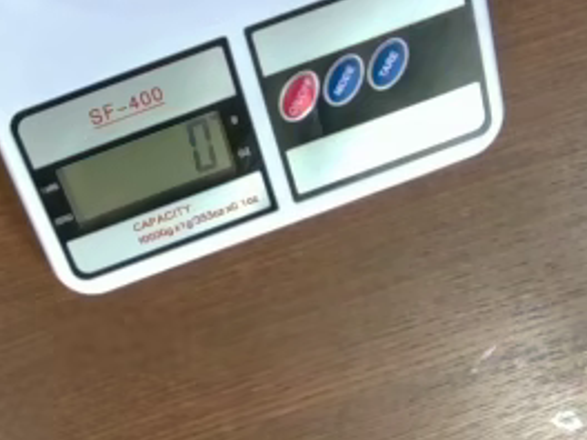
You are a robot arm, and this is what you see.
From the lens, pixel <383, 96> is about 23.3 centimeters away.
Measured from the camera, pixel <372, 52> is 22.8 centimeters away.
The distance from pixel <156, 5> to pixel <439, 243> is 12.8 centimeters.
